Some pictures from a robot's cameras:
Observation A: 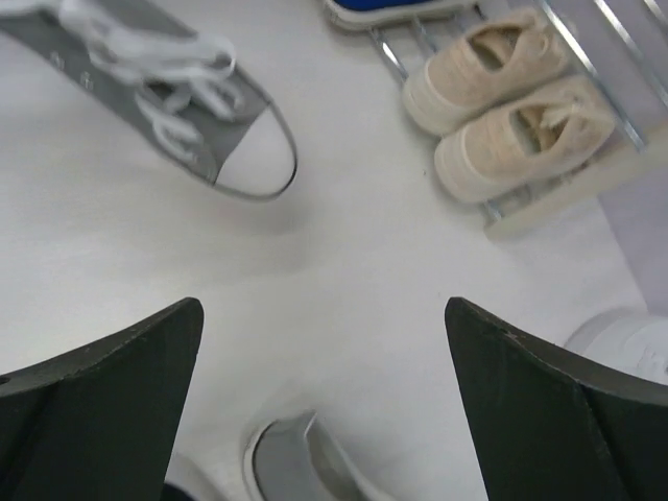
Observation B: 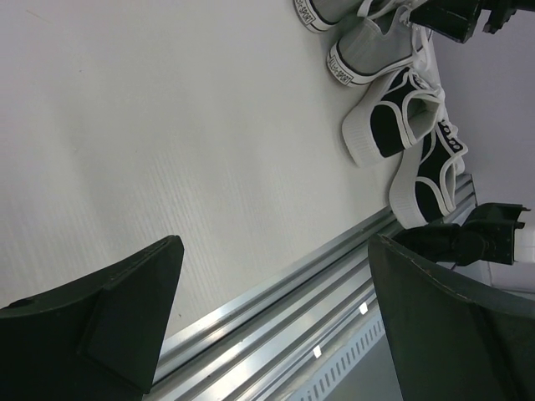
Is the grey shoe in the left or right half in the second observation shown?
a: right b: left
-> a
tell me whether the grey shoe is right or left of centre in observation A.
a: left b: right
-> a
